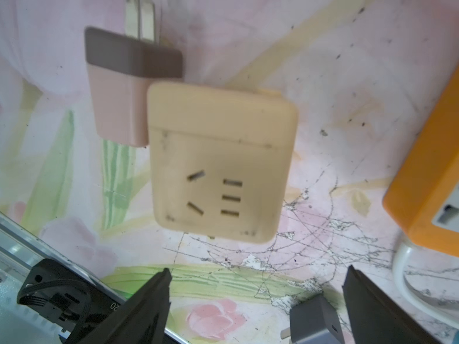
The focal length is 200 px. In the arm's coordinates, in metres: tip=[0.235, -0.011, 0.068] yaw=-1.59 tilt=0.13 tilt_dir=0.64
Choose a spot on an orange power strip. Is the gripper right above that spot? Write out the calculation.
Orange power strip: at (456, 170)
Where the gripper would land: (264, 216)
Offset right in the image ≈ 0.089 m
Offset up in the image ≈ 0.049 m
Image right, in the arm's axes = (cos(yaw), sin(yaw)) = (cos(-1.59), sin(-1.59)) = (-0.019, -1.000)
Image up, in the arm's axes = (-sin(yaw), cos(yaw)) = (1.000, -0.019)
Move = offset right × image right + offset up × image up = 0.089 × (-0.019, -1.000) + 0.049 × (1.000, -0.019) = (0.047, -0.090) m
New position = tip + move = (0.235, -0.011) + (0.047, -0.090) = (0.282, -0.101) m
Distance to move = √(0.047² + (-0.090)²) = 0.102 m
Lined up (within 0.02 m)? 0.102 ≥ 0.02, so no
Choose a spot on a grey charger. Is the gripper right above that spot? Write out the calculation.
Grey charger: at (316, 325)
Where the gripper would land: (264, 216)
Offset right in the image ≈ 0.041 m
Offset up in the image ≈ -0.077 m
Image right, in the arm's axes = (cos(yaw), sin(yaw)) = (cos(-1.59), sin(-1.59)) = (-0.019, -1.000)
Image up, in the arm's axes = (-sin(yaw), cos(yaw)) = (1.000, -0.019)
Move = offset right × image right + offset up × image up = 0.041 × (-0.019, -1.000) + (-0.077) × (1.000, -0.019) = (-0.078, -0.040) m
New position = tip + move = (0.235, -0.011) + (-0.078, -0.040) = (0.157, -0.051) m
Distance to move = √((-0.078)² + (-0.040)²) = 0.088 m
Lined up (within 0.02 m)? 0.088 ≥ 0.02, so no
